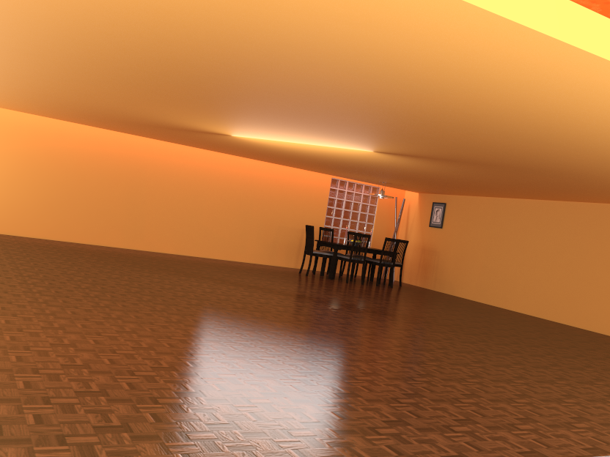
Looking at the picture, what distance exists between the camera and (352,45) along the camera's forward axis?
3115mm

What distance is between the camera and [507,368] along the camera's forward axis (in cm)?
478

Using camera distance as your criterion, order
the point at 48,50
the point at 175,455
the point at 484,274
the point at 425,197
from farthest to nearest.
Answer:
the point at 425,197 → the point at 484,274 → the point at 48,50 → the point at 175,455

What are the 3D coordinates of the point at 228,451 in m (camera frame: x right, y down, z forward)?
(-0.27, 0.78, 2.29)

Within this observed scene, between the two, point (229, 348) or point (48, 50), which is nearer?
point (229, 348)

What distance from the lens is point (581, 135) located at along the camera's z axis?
171 inches

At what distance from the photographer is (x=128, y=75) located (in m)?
4.89

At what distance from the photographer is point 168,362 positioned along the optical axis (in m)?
3.44

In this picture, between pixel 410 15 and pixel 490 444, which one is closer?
pixel 410 15

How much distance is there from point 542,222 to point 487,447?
728cm

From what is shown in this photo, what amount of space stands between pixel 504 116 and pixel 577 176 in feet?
8.69

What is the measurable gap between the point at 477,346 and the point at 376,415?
2.89 m

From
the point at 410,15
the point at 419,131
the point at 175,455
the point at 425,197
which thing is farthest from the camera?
the point at 425,197

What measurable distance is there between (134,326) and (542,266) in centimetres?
685

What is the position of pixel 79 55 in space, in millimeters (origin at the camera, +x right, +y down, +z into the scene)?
(-1520, -1171, 4452)

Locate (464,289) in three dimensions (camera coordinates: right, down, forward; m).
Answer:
(2.66, 1.02, 10.73)

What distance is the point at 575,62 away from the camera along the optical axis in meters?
2.80

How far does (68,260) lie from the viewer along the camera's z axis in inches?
292

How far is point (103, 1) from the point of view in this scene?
3087 mm

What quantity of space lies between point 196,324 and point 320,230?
262 inches

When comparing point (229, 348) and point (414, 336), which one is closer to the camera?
point (229, 348)

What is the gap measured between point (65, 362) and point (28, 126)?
23.6 ft

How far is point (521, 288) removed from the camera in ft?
31.6
